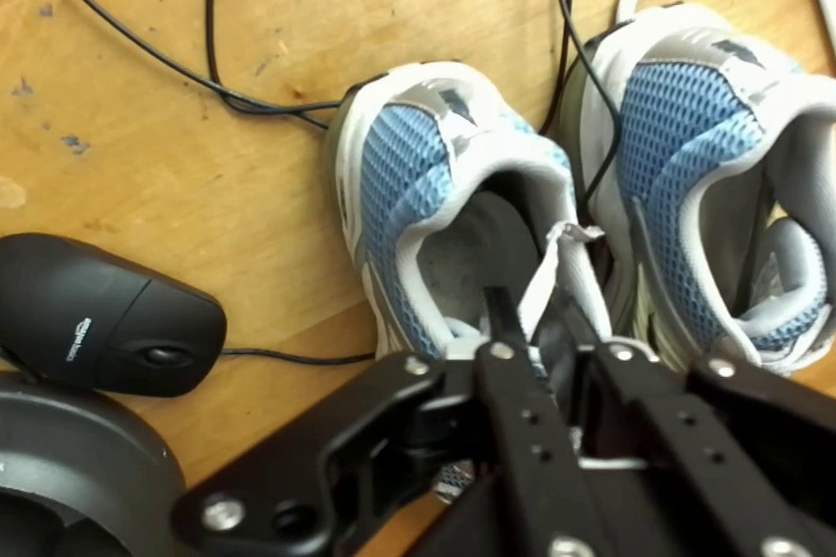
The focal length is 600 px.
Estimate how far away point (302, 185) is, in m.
0.28
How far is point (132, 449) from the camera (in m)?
0.29
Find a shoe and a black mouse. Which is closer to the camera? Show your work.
Shoe: pixel (735, 283), depth ~ 30.9 cm
Black mouse: pixel (117, 329), depth ~ 25.2 cm
Depths: 25.2 < 30.9
Answer: black mouse
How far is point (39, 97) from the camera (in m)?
0.24
